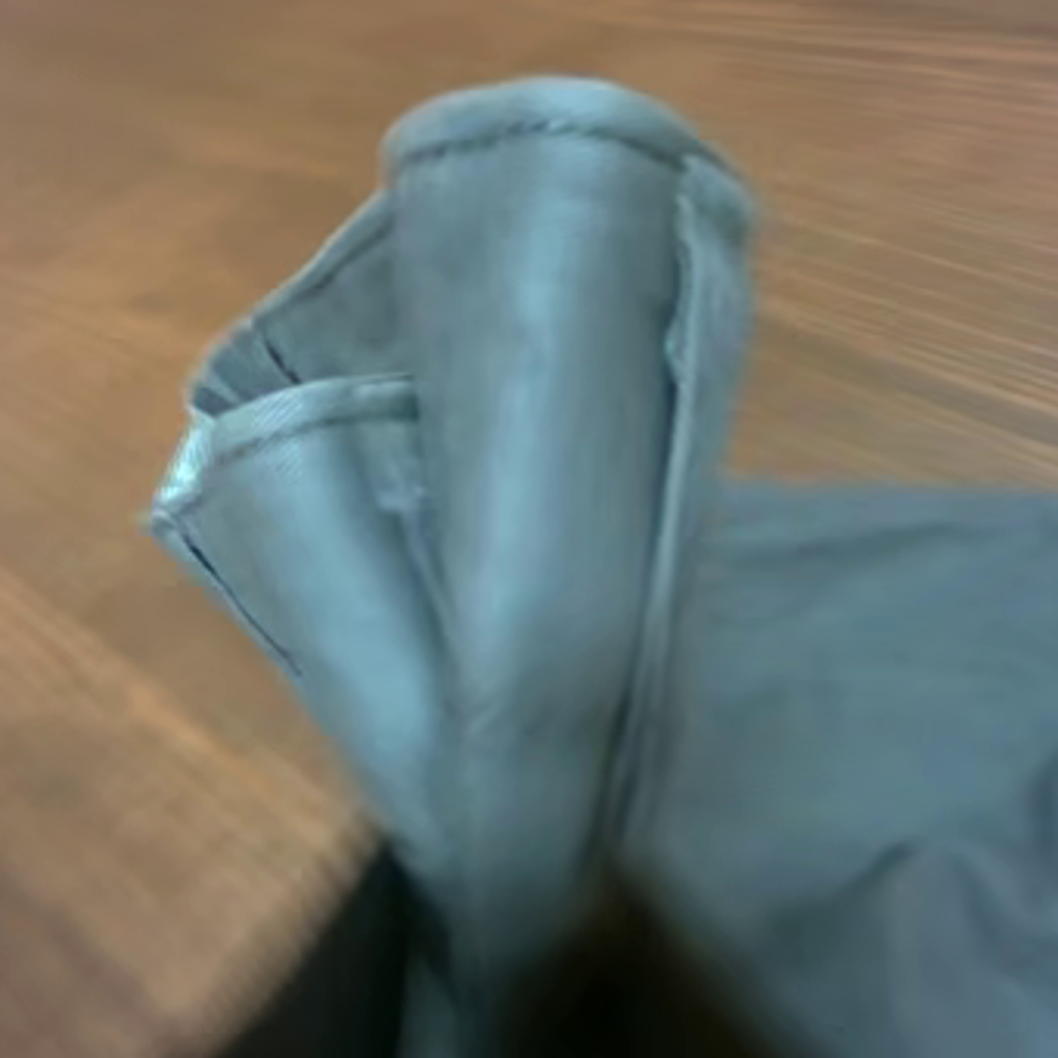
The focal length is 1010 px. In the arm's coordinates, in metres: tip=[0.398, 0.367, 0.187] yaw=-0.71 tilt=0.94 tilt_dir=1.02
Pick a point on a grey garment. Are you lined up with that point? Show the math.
Grey garment: at (1019, 761)
Going straight down, the gripper lands at: (651, 975)
Gap right in the picture ~ 0.099 m
Gap up in the picture ~ 0.049 m
Picture right, in the arm's axes = (cos(yaw), sin(yaw)) = (cos(-0.71), sin(-0.71)) = (0.758, -0.652)
Picture up, in the arm's axes = (-sin(yaw), cos(yaw)) = (0.652, 0.758)
Move = gap right * picture right + gap up * picture up = 0.099 * (0.758, -0.652) + 0.049 * (0.652, 0.758) = (0.107, -0.027) m
Goal = tip + move = (0.398, 0.367) + (0.107, -0.027) = (0.505, 0.340) m
Distance to move = sqrt(0.107**2 + (-0.027)**2) = 0.110 m
Lined up (within 0.02 m)? 0.110 >= 0.02, so no
